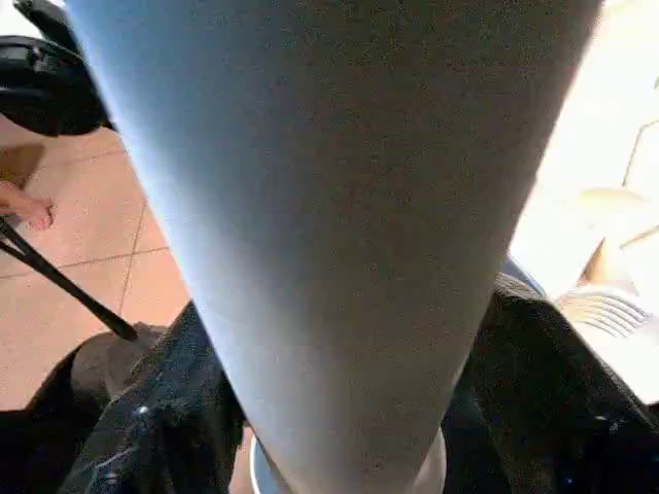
Does the camera see the point at [597, 247] at a greater distance than the point at [579, 154]? Write 1 for yes and 0 for no. -> 0
How far off is the point at [61, 30] from the point at [579, 154]? A rough figure will do. -> I'd say 0.31 m.
How much farther from the camera is the point at [625, 225] than the point at [61, 30]? A rough figure will do. -> That's about 0.03 m.
Compare the depth of the point at [569, 118] and the point at [557, 218]. Which is farther? -> The point at [569, 118], it's more distant.
How far does the camera sit from the point at [637, 189]? A rough figure will do. -> Close to 0.25 m.
